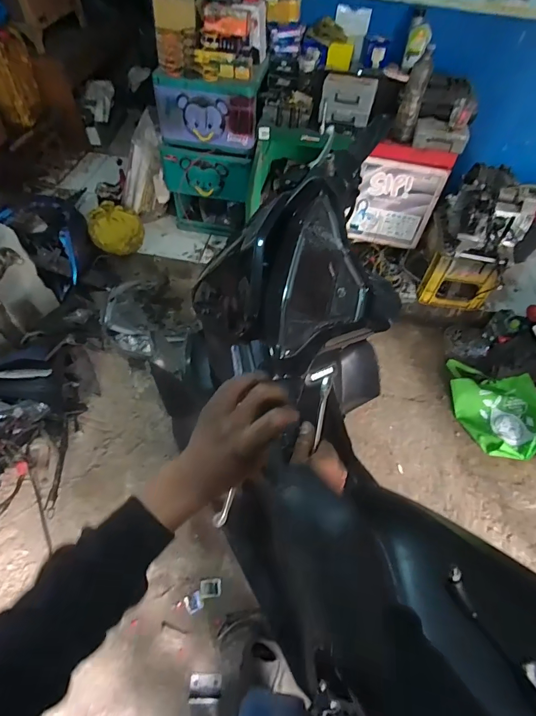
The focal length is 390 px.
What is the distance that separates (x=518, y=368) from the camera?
1554mm

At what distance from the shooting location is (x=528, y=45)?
58.49 inches

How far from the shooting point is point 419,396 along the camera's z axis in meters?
1.60

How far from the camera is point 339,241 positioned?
544mm

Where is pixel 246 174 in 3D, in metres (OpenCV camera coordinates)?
(-0.090, -0.771, 1.627)

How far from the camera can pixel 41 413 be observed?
1.27 metres

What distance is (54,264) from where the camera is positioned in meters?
1.70

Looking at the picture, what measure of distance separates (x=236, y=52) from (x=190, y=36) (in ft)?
0.55

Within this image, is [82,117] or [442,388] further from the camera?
[82,117]

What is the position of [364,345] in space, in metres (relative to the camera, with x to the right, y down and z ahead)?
(0.229, -0.031, 0.916)

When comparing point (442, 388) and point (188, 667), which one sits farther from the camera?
point (442, 388)

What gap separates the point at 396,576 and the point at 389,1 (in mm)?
1888

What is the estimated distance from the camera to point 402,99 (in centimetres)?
139.2

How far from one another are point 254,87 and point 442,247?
957 millimetres

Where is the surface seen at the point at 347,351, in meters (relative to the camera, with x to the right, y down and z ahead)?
(0.192, -0.015, 0.932)

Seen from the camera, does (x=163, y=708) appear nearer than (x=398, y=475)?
Yes

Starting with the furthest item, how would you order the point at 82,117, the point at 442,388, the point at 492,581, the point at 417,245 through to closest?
the point at 82,117, the point at 417,245, the point at 442,388, the point at 492,581

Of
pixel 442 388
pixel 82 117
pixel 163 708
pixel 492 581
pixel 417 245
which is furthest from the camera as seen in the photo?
pixel 82 117

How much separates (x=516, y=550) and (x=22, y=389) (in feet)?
5.57

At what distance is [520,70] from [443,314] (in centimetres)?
99.9

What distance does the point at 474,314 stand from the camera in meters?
1.74

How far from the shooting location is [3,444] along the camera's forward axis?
1.07m

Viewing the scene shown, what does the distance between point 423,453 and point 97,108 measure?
2.63m
